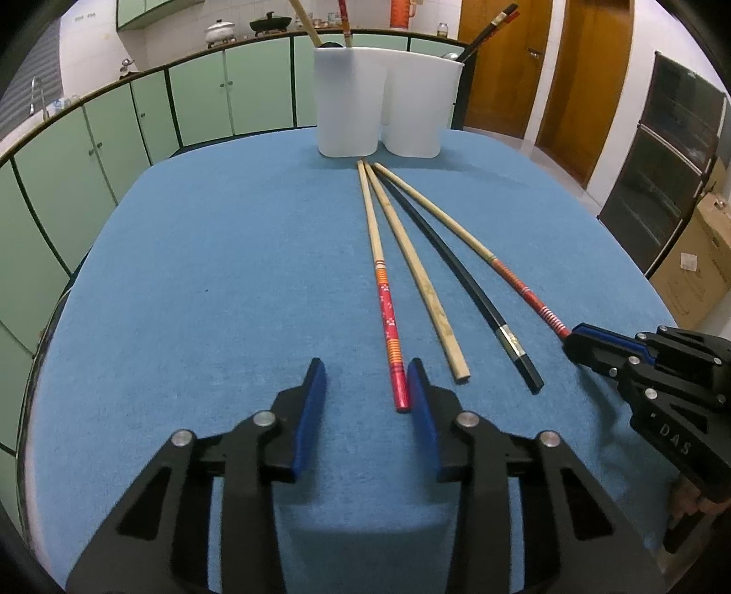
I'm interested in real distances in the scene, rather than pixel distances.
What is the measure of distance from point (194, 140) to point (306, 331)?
7.576 ft

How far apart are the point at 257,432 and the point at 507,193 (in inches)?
11.68

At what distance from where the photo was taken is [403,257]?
0.18 meters

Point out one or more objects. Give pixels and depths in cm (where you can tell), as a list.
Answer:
- white two-cup holder [378,105]: 23.6 cm
- blue tablecloth [205,273]: 16.4 cm
- black chopstick [462,273]: 16.8 cm
- red flower-patterned chopstick [389,315]: 14.6 cm
- cardboard box [694,265]
- plain bamboo chopstick [424,292]: 15.6 cm

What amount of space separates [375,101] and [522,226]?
7.32 inches

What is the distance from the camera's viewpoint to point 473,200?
0.771 ft

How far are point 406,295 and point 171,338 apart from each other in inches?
5.53

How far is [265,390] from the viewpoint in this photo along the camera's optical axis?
0.394 ft

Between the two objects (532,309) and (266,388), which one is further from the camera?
(532,309)

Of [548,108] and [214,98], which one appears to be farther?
[548,108]

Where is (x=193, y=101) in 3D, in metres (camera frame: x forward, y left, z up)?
(1.341, 1.248, 1.428)

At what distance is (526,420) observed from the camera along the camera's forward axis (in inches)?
4.47

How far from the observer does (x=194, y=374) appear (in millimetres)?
121

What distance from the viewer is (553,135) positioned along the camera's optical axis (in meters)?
1.98

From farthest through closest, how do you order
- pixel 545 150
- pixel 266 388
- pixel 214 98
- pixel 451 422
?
1. pixel 545 150
2. pixel 214 98
3. pixel 266 388
4. pixel 451 422

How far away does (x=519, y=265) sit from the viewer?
183mm

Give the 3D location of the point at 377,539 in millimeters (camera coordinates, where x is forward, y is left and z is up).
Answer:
(81, -4, -95)

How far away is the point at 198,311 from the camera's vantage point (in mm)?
145
